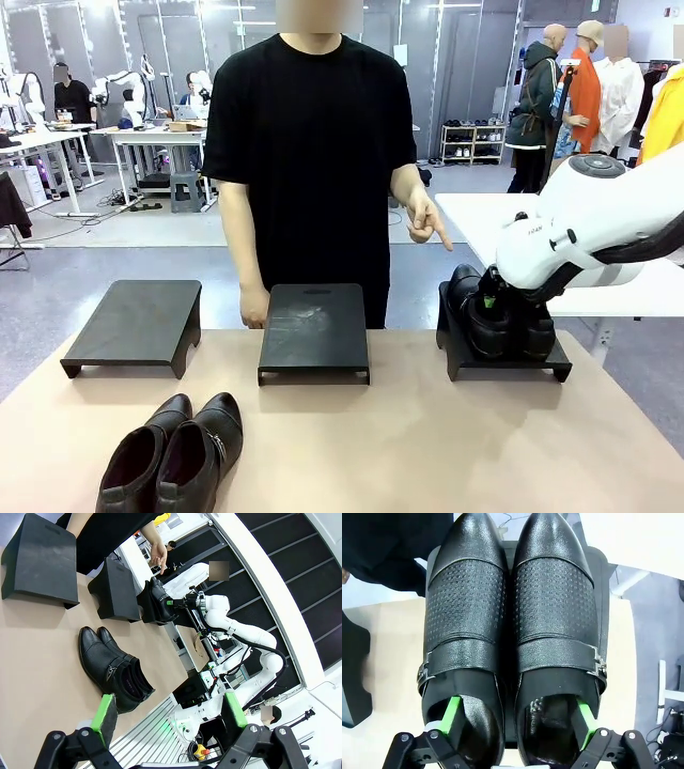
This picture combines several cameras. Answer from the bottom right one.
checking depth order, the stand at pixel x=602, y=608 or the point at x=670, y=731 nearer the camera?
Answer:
Closer: the stand at pixel x=602, y=608
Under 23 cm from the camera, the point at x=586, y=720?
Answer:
yes
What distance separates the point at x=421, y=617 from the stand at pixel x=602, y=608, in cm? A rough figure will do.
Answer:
28 cm
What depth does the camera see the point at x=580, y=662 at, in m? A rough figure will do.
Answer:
The camera is 0.12 m from the point at x=580, y=662.
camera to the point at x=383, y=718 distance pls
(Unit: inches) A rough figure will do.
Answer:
Around 11 in.
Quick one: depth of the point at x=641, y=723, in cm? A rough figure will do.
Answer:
Somewhere near 105 cm.
